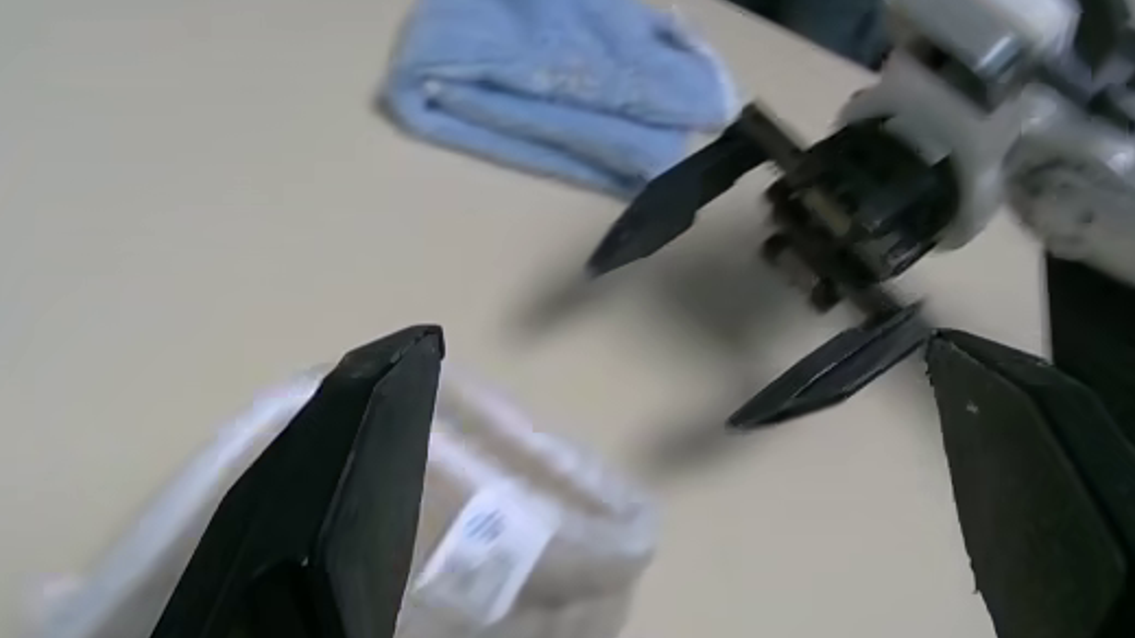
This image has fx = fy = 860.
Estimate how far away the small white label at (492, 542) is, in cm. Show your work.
Real span ≈ 3.5 cm
Edge pixels: (454, 610), (519, 496)
Span in the image = √((519 − 454)² + (610 − 496)²) = 131 px
Depth = focal length × real span / span in the image = 860 × 3.5 / 131 = 23.0 cm
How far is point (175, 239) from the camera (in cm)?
32.9
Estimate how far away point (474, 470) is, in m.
0.250
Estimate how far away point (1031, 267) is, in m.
0.519
